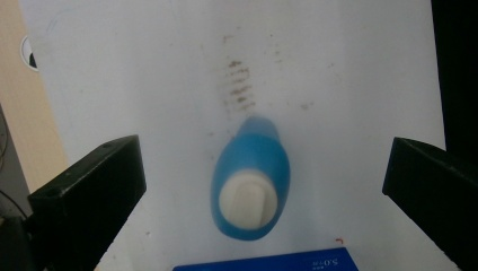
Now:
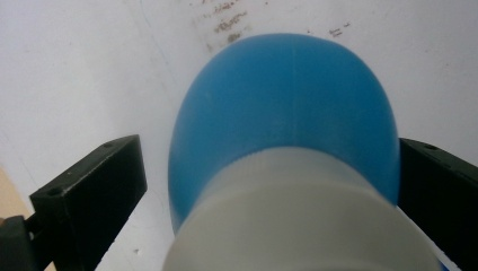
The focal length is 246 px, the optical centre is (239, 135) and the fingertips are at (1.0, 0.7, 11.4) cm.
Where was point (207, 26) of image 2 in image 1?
[226, 90]
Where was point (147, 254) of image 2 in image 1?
[156, 237]
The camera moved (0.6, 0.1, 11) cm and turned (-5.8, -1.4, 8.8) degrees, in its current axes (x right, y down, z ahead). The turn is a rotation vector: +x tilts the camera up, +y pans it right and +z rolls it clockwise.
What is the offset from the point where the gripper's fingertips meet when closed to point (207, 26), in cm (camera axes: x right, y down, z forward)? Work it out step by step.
In image 1: (226, 90)
Lens distortion: small
Without the rotation = (226, 90) rotated by (5.8, 1.4, -8.8) degrees = (223, 66)
Disparity in y = 66 - 26 = 40 px
Pixels from centre = 66 - 135 = -69 px
Depth = (focal length * move down - pixels from centre * move ahead) / disparity = (246 * 0.1 - (-69) * 11) / 40 = (24.6 - (-759)) / 40 = 783.6 / 40 = 19.6 cm
Right of the camera = (x - centre x) * depth / focal length = (207 - 239) * 19.6 / 246 = -2.5 cm
Down from the camera = (y - centre y) * depth / focal length = (26 - 135) * 19.6 / 246 = -8.7 cm
From the fingertips = (right, down, depth) - fingertips = (-2.5, -8.7, 19.6) - (1.0, 0.7, 11.4) = (-3.5, -9.4, 8.2) cm
Between the fingers? no
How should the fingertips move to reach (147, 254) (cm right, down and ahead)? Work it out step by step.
In image 1: (156, 237)
Lens distortion: small
Without the rotation = (156, 237) rotated by (5.8, 1.4, -8.8) degrees = (180, 219)
Disparity in y = 219 - 254 = -35 px
Pixels from centre = 219 - 135 = 84 px
Depth = (focal length * move down - pixels from centre * move ahead) / disparity = (246 * 0.1 - 84 * 11) / (-35) = (24.6 - 924) / (-35) = -899.4 / (-35) = 25.7 cm
Right of the camera = (x - centre x) * depth / focal length = (147 - 239) * 25.7 / 246 = -9.6 cm
Down from the camera = (y - centre y) * depth / focal length = (254 - 135) * 25.7 / 246 = 12.4 cm
From the fingertips = (right, down, depth) - fingertips = (-9.6, 12.4, 25.7) - (1.0, 0.7, 11.4) = (-10.6, 11.7, 14.3) cm
Between the fingers? no
